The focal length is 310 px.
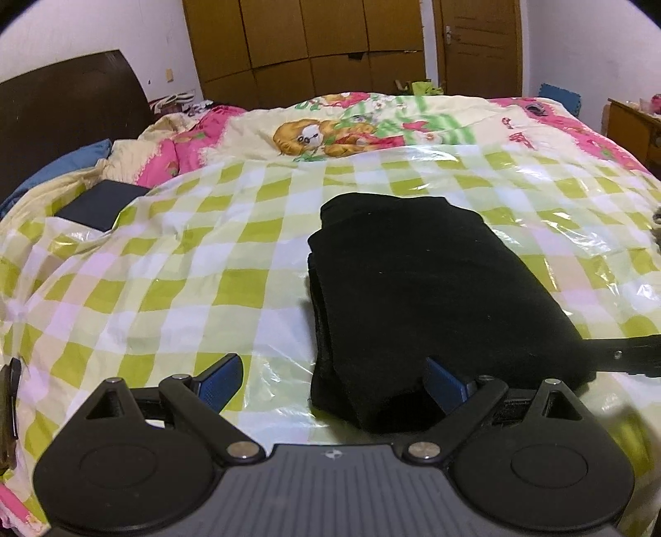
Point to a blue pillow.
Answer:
[70, 165]

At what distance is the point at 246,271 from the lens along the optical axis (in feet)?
1.112

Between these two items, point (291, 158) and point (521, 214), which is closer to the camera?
point (521, 214)

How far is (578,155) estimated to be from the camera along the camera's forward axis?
0.537 metres

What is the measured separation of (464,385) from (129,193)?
0.785 m

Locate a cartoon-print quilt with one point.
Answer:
[338,132]

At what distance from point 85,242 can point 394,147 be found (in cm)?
63.9

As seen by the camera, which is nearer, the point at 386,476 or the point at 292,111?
the point at 386,476

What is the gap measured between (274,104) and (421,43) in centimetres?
119.1

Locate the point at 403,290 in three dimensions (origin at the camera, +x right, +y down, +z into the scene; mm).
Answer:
(47, 2, 198)

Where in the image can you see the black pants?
[433, 281]

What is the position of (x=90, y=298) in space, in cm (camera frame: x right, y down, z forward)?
(-33.7, 1.6, 33.0)

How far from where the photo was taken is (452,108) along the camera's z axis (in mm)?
843

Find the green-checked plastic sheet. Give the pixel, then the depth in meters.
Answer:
[198,264], 0.361 meters

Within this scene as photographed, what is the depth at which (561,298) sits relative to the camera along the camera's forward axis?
260 millimetres

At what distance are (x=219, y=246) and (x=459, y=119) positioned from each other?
2.528 feet

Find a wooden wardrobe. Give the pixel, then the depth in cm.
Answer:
(305, 45), 165.2 cm

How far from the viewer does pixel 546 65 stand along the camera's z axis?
5.607ft

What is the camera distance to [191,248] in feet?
1.284

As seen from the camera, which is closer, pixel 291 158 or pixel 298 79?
pixel 291 158

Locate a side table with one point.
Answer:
(636, 128)

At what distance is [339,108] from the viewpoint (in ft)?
2.999

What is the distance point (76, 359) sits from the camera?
0.875ft
